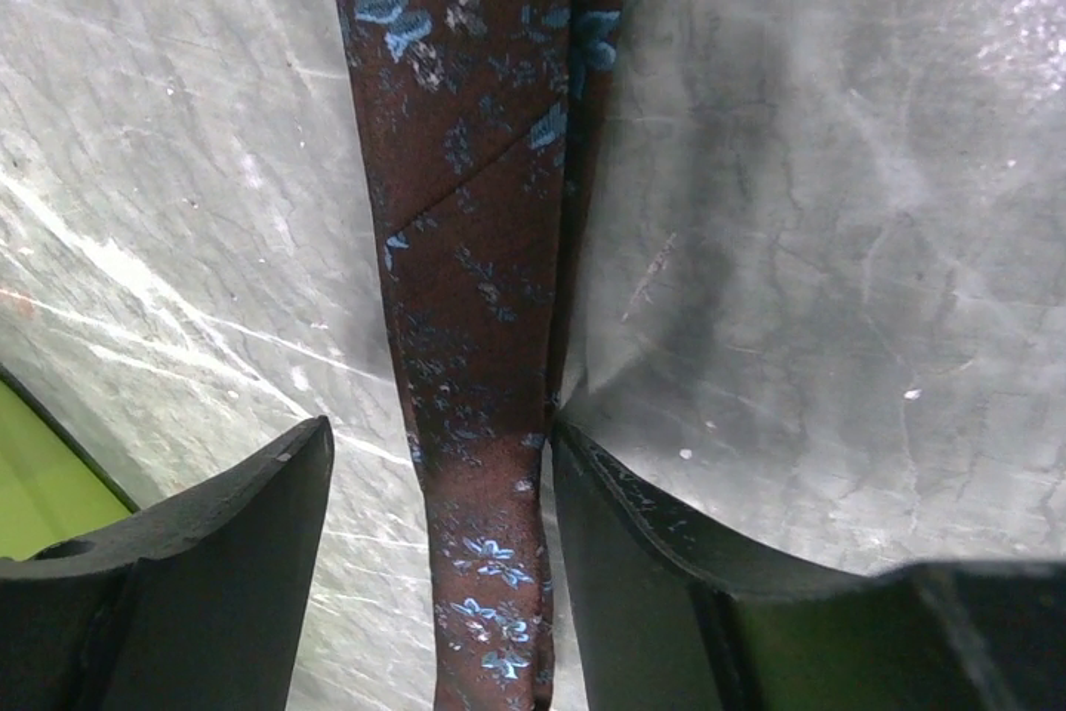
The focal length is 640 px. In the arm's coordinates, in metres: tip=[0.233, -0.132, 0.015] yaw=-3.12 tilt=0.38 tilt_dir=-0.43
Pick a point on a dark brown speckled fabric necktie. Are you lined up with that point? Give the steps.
Dark brown speckled fabric necktie: pixel (477, 73)
Spot straight below the gripper: (443, 434)
Offset right in the image ~ 0.008 m
Offset up in the image ~ 0.083 m
Image right, in the arm's axes = (cos(yaw), sin(yaw)) = (cos(-3.12), sin(-3.12)) = (-1.000, -0.022)
Image up, in the arm's axes = (-sin(yaw), cos(yaw)) = (0.022, -1.000)
Move = offset right * image right + offset up * image up = 0.008 * (-1.000, -0.022) + 0.083 * (0.022, -1.000) = (-0.006, -0.083) m
New position = tip + move = (0.233, -0.132) + (-0.006, -0.083) = (0.227, -0.215) m
Length of the move = sqrt((-0.006)**2 + (-0.083)**2) = 0.083 m
Lined up (within 0.02 m)? 0.083 >= 0.02, so no
